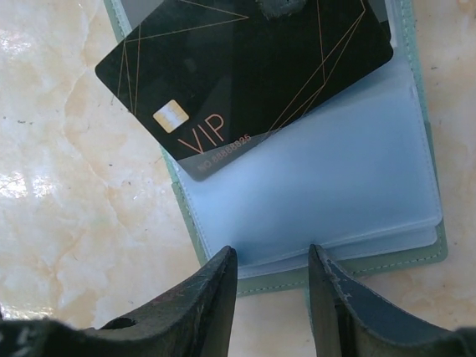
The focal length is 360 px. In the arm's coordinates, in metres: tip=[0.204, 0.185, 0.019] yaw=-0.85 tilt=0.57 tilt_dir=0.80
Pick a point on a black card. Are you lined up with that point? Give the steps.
Black card: at (226, 66)
Spot straight below the gripper: (272, 253)
Offset right in the image ≈ -0.015 m
Offset up in the image ≈ 0.071 m
Image right, in the arm's axes = (cos(yaw), sin(yaw)) = (cos(-0.85), sin(-0.85)) = (0.660, -0.751)
Image up, in the arm's axes = (-sin(yaw), cos(yaw)) = (0.751, 0.660)
Move = offset right × image right + offset up × image up = -0.015 × (0.660, -0.751) + 0.071 × (0.751, 0.660) = (0.043, 0.058) m
New position = tip + move = (0.204, 0.185) + (0.043, 0.058) = (0.247, 0.243) m
Length of the move = √(0.043² + 0.058²) = 0.072 m
Lined up (within 0.02 m)? 0.072 ≥ 0.02, so no
